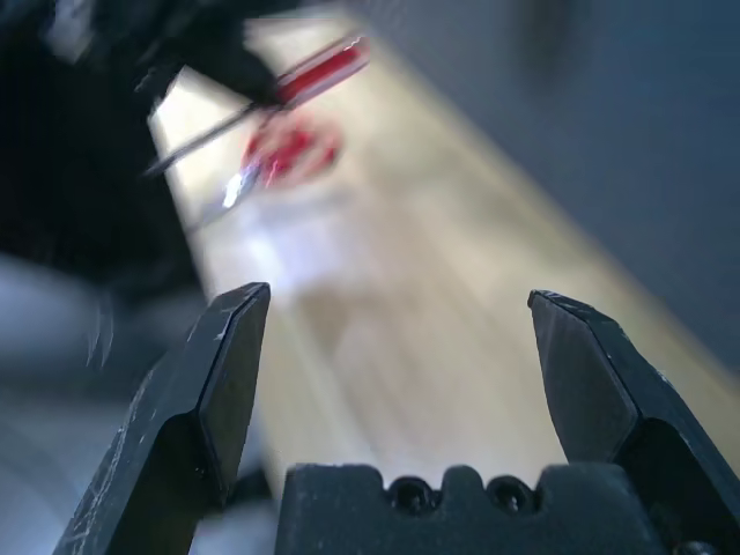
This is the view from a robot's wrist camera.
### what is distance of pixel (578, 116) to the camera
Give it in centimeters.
33.8 cm

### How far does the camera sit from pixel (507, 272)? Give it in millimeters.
355 mm

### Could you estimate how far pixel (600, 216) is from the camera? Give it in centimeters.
35.3 cm

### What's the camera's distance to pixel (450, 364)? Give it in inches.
12.1 in

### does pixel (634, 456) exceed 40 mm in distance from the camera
yes

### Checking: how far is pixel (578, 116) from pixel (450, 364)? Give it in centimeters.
20.7 cm

